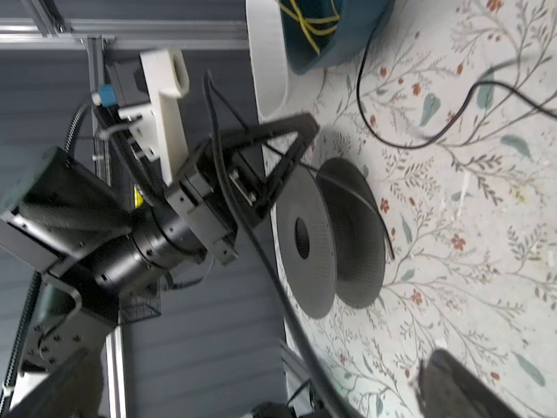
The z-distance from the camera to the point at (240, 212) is 239 millimeters.
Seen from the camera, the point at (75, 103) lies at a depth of 776 millimeters.
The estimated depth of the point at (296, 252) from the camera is 527 millimeters.
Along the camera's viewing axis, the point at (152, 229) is 262 millimeters out.
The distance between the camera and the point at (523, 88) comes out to 245 millimeters.
